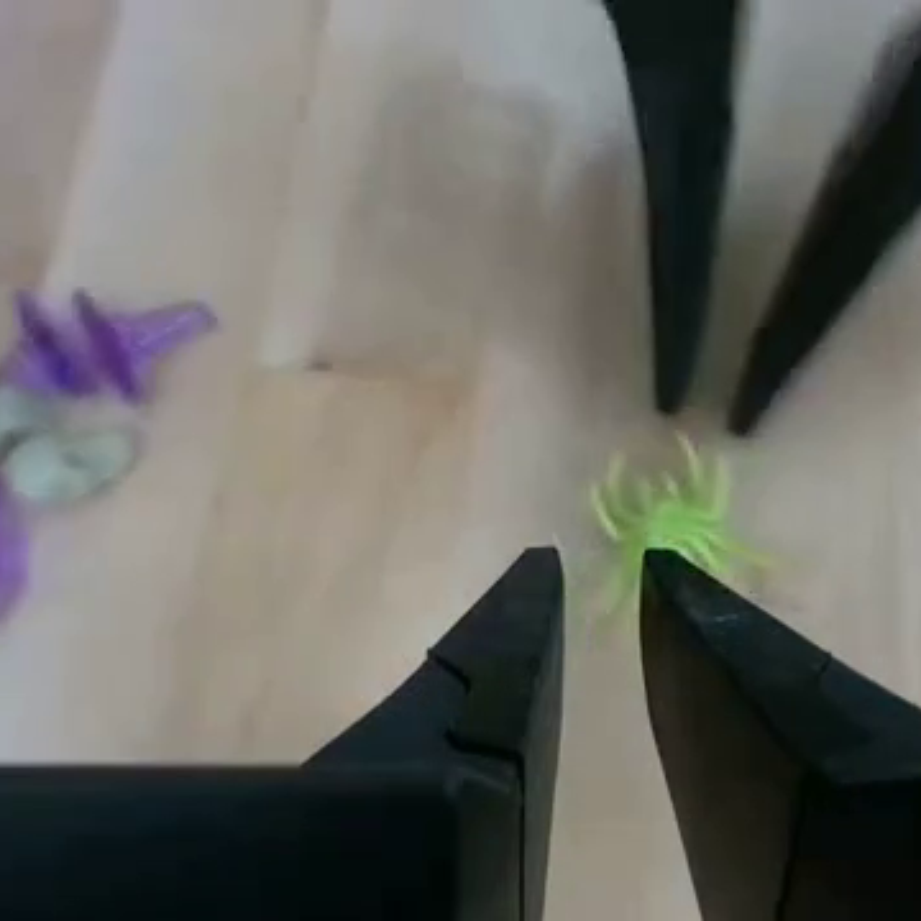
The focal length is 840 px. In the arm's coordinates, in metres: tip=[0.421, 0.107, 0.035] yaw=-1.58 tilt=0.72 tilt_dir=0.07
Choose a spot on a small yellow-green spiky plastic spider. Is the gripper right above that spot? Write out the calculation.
Small yellow-green spiky plastic spider: pixel (661, 512)
Spot straight below the gripper: (615, 634)
Error right in the image ≈ 0.009 m
Error up in the image ≈ 0.021 m
Image right, in the arm's axes = (cos(yaw), sin(yaw)) = (cos(-1.58), sin(-1.58)) = (-0.009, -1.000)
Image up, in the arm's axes = (-sin(yaw), cos(yaw)) = (1.000, -0.009)
Move = error right × image right + error up × image up = 0.009 × (-0.009, -1.000) + 0.021 × (1.000, -0.009) = (0.021, -0.009) m
Target = tip + move = (0.421, 0.107) + (0.021, -0.009) = (0.442, 0.098) m
Length of the move = √(0.021² + (-0.009)²) = 0.023 m
Lined up (within 0.02 m)? 0.023 ≥ 0.02, so no
